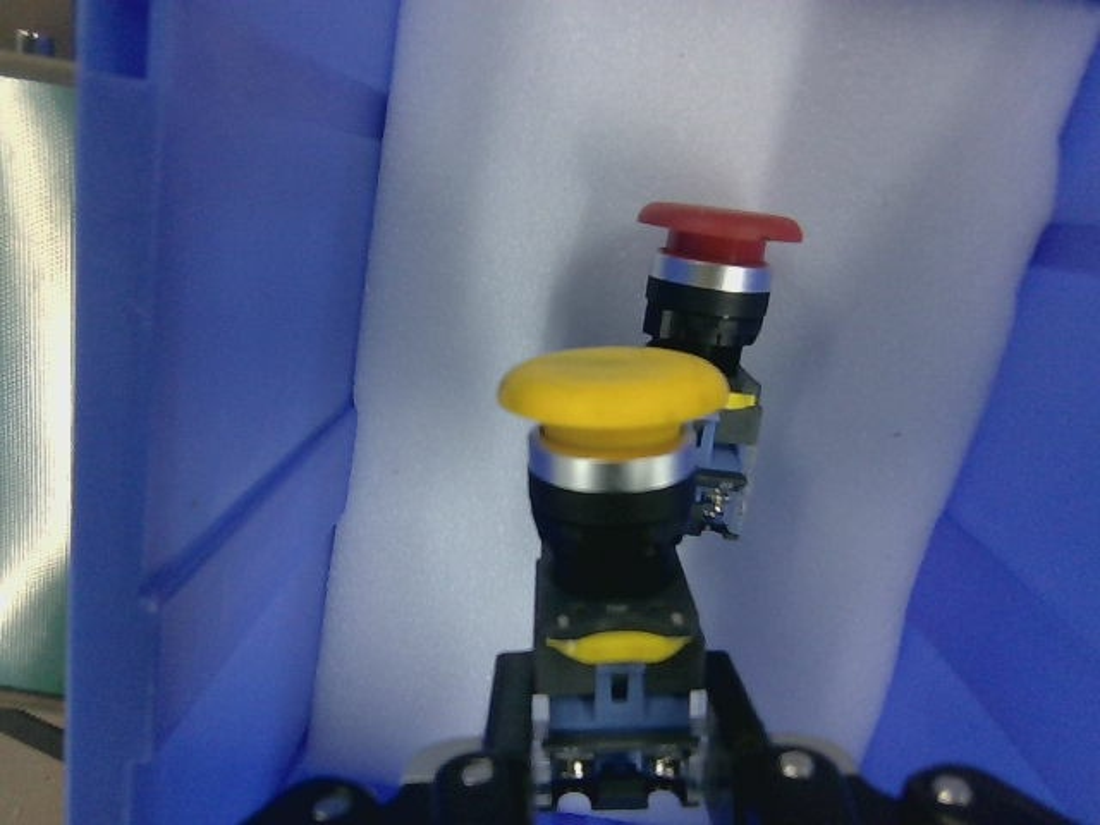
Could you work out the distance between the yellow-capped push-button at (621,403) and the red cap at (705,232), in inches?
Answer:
2.8
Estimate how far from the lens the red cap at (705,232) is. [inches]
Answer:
7.3
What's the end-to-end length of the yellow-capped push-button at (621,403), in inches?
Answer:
1.6
